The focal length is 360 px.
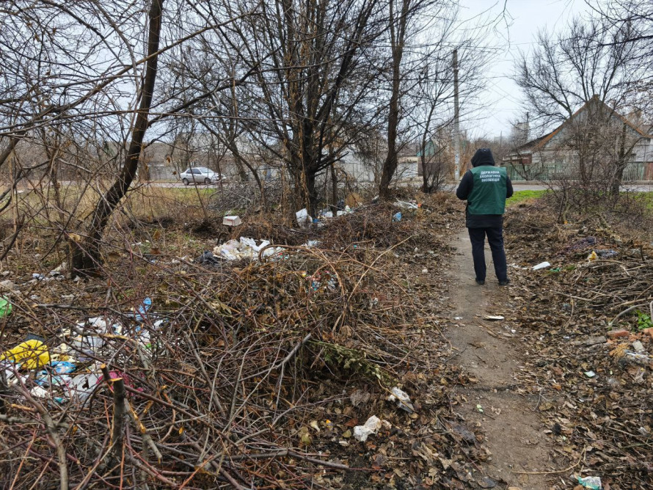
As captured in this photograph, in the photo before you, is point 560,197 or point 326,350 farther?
point 560,197

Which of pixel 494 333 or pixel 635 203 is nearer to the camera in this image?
pixel 494 333

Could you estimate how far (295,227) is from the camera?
6711 mm

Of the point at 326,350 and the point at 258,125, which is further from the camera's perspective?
the point at 258,125

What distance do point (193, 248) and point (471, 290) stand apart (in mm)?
4555

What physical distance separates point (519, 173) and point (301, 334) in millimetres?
12648

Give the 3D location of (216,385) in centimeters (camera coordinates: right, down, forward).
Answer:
(-66, 85, 214)

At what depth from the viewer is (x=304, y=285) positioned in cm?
302

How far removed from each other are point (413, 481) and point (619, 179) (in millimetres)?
9926

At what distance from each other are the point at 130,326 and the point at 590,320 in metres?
3.96

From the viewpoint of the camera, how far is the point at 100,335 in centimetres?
170

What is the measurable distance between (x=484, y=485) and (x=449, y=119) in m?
13.4

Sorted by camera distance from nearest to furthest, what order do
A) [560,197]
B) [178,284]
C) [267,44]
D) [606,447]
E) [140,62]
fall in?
[606,447] → [140,62] → [178,284] → [267,44] → [560,197]

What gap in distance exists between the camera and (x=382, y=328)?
308cm

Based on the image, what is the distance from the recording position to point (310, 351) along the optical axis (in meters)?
2.64

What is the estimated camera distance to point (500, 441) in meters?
2.19

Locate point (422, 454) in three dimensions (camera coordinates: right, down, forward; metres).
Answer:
(0.56, 1.22, 2.07)

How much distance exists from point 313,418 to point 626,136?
1167cm

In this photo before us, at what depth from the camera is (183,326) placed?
252 centimetres

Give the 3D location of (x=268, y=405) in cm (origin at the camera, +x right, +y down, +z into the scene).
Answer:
(-38, 104, 230)

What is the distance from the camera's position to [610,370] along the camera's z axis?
2.62m

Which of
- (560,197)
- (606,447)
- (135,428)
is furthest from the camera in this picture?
(560,197)

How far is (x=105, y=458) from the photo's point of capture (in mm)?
1434
